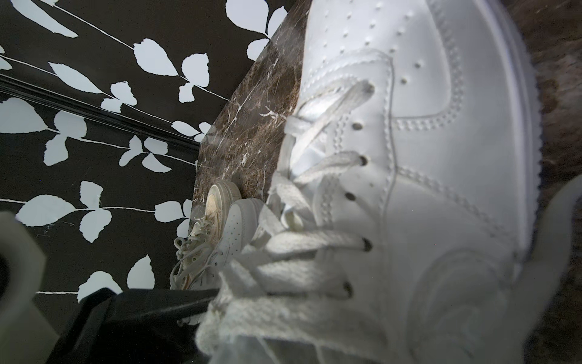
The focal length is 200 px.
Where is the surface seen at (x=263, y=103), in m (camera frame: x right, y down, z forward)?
(-0.049, -0.160, 0.420)

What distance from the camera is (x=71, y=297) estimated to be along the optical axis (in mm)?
545

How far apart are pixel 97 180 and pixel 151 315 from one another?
2.453ft

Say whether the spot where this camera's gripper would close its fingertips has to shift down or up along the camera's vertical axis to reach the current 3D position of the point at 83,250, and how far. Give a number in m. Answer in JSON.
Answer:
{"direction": "down", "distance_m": 0.118}

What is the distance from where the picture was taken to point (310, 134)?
0.092m

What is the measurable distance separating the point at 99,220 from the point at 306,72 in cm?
78.9

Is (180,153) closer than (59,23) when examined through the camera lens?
No

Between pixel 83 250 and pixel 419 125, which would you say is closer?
pixel 419 125

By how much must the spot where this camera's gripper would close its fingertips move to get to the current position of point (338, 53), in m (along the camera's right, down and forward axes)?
(0.024, -0.111, 0.003)

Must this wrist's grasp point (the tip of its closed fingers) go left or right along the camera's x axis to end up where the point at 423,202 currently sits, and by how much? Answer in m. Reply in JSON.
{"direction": "right", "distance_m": 0.047}

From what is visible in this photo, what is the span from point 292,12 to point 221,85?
28.2 centimetres

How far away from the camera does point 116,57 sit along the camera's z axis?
0.514 meters

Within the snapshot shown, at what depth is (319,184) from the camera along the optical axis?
3.25 inches

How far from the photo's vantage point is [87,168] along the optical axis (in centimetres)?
63.4

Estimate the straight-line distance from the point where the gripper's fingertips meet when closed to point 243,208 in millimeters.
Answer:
219

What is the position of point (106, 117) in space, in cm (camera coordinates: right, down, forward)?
(-60.5, -21.8, 68.0)

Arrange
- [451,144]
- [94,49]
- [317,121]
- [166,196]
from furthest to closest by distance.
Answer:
[166,196]
[94,49]
[317,121]
[451,144]

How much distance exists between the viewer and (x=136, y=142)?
0.733 metres

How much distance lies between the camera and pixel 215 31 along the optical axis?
46.0 cm

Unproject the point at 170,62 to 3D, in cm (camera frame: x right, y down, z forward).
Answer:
(-30.4, -30.0, 52.8)

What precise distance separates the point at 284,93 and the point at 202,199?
42.9cm

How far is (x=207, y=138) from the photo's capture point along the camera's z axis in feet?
2.450

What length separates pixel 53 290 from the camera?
0.531m

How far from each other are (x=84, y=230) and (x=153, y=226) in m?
0.171

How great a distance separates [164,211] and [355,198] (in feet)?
2.640

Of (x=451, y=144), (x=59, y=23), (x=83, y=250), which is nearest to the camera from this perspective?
(x=451, y=144)
